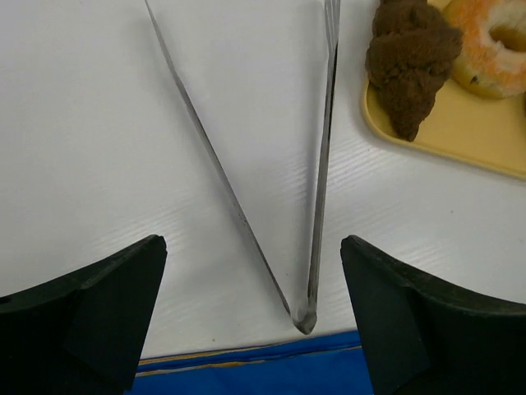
Operator: After mirroring the image top-to-bottom, is the donut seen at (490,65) on the right or left side?
Robot: right
Operator: Which of the image's two halves, right or left, should you print if you want the donut in the print?
Robot: right
Operator: Suppose the left side of the image were blacked out. Would the yellow plastic tray seen at (472,129) be hidden?
Robot: no
